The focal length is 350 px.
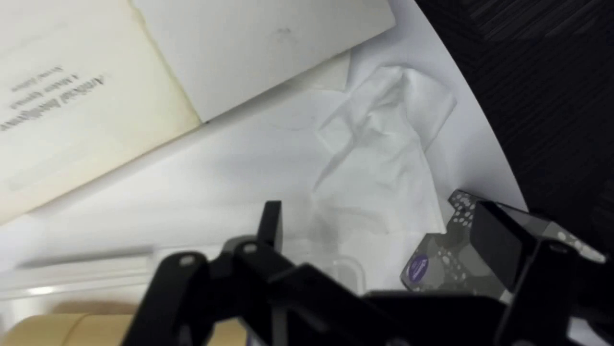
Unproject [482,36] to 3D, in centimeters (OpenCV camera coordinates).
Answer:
(55.0, -44.0, 112.4)

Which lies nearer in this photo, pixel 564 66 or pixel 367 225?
pixel 367 225

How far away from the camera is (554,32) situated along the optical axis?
3.764 ft

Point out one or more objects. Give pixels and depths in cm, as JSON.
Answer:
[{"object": "open page", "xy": [91, 101], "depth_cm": 28.1}, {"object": "tissue", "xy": [383, 149], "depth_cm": 35.0}]

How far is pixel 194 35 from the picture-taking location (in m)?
0.280

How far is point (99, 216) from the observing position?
318mm

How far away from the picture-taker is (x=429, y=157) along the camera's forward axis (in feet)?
1.196

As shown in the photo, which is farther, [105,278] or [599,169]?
[599,169]

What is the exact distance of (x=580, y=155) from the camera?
48.00 inches

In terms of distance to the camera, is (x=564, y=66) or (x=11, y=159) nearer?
(x=11, y=159)

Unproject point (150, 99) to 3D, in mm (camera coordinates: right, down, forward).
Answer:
(-129, -61, 285)

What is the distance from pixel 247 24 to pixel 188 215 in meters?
0.178

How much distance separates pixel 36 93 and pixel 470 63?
1.165 meters

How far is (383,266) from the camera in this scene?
14.55 inches

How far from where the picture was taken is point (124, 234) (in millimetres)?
324

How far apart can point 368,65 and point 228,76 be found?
0.136m

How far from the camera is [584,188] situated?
1237 millimetres

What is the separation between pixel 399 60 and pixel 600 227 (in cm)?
135.8
